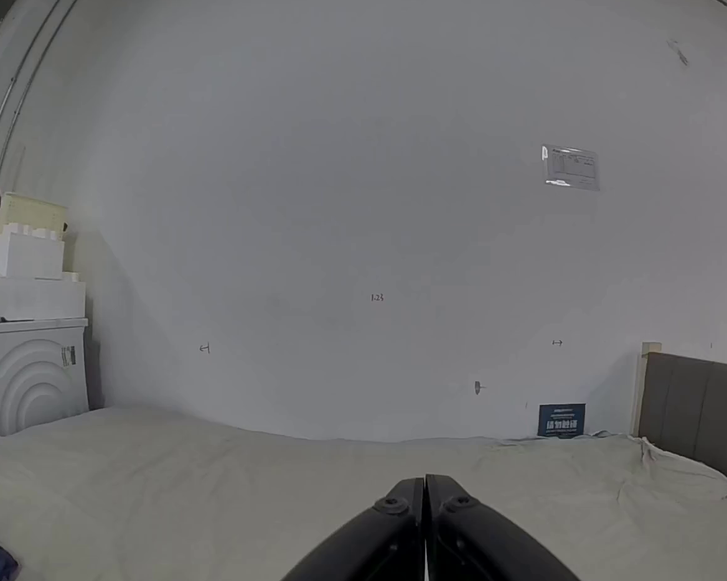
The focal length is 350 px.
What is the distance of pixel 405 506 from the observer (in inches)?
3.13

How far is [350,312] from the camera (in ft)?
3.831

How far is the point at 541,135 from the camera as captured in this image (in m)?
1.109

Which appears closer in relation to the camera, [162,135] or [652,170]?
[652,170]

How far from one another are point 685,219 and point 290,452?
166.8 centimetres

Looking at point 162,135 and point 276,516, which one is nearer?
point 276,516

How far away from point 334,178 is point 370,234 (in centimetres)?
24.4

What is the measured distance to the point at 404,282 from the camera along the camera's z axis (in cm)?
114.7

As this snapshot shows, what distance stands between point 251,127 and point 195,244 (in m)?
0.496

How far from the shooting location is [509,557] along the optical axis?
0.053m

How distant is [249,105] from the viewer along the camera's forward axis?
130.0 cm

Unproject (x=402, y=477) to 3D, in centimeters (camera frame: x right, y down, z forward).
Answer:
(8.2, 45.6, 78.2)

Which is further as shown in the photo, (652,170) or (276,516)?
(652,170)

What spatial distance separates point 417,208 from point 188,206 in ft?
2.939

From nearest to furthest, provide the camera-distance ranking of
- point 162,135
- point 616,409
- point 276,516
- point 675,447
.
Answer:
point 276,516
point 675,447
point 616,409
point 162,135

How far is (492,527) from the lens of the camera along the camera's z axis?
6.4 centimetres

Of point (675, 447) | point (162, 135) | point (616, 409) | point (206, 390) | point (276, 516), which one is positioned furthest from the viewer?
point (162, 135)

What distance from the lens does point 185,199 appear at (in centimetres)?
131.2

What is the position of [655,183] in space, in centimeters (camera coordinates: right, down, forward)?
(110.6, -46.3, 101.9)

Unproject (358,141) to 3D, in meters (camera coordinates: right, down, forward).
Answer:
(-0.034, -0.533, 1.211)

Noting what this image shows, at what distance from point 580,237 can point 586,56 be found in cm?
85.5

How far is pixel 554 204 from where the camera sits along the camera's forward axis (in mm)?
1085

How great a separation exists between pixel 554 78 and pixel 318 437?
5.349 ft
